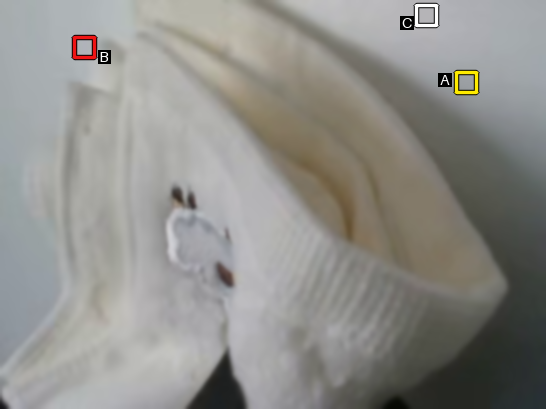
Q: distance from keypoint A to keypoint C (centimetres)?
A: 1.3 centimeters.
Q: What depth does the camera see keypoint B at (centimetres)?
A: 16.1 centimeters.
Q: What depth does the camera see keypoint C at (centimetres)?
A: 8.7 centimeters.
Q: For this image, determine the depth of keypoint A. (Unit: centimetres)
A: 8.6 centimeters.
